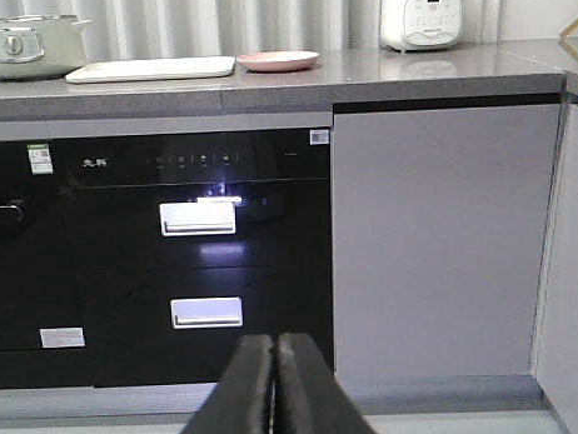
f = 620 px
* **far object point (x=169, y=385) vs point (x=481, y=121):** point (x=169, y=385)
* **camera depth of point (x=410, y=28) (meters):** 1.61
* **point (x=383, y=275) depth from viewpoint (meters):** 1.41
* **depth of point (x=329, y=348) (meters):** 1.48
